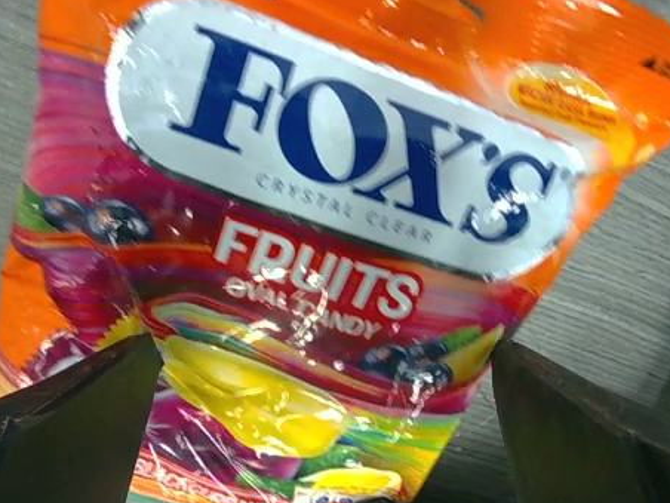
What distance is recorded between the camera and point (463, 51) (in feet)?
0.373

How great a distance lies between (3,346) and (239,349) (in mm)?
60

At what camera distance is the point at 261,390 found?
5.63 inches

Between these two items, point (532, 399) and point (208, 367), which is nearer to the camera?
point (532, 399)

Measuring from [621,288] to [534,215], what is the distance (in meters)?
0.067

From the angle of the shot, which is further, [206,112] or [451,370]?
[451,370]

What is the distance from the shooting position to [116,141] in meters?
0.116

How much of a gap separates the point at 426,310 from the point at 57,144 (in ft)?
0.286

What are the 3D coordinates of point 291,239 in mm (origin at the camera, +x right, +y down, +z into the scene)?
(-9, -2, 125)

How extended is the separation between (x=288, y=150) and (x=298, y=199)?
0.034 ft

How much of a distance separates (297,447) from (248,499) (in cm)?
2.5

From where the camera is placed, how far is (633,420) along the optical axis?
3.54 inches

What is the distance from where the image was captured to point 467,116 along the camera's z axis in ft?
0.385

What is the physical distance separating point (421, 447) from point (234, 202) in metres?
0.087

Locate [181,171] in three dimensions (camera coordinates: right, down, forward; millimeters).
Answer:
(-31, -16, 118)

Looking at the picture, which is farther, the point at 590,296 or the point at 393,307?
the point at 590,296

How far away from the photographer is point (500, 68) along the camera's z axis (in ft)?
0.378

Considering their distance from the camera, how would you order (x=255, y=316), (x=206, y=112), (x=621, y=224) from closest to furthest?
(x=206, y=112) → (x=255, y=316) → (x=621, y=224)

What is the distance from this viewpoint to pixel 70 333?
0.137m

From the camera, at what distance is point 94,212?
122 millimetres

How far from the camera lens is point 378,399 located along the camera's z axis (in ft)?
0.479

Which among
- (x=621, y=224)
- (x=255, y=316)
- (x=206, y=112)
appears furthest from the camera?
(x=621, y=224)

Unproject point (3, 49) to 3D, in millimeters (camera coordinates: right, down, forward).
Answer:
(-71, -43, 125)
